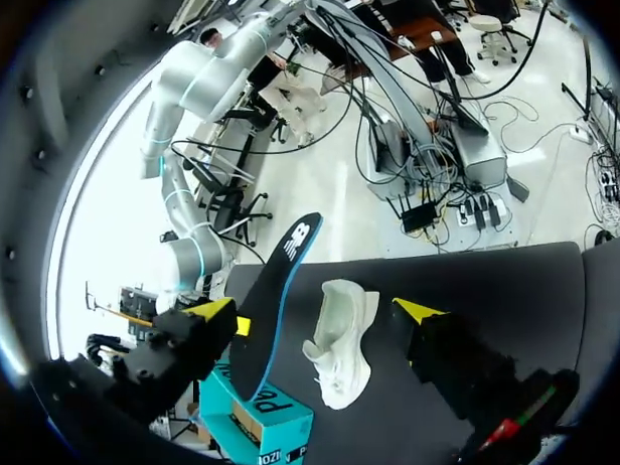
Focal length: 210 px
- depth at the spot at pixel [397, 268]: 41.5 cm
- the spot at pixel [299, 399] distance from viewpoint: 44.5 cm
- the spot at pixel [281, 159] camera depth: 274.0 cm
